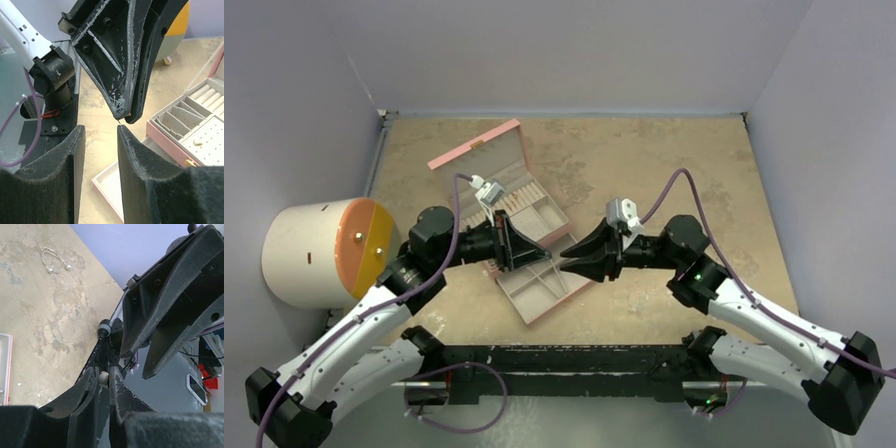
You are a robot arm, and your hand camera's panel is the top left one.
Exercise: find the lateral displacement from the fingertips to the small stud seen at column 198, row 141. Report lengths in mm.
Right by 159 millimeters.
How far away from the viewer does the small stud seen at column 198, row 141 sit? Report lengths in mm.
361 millimeters.
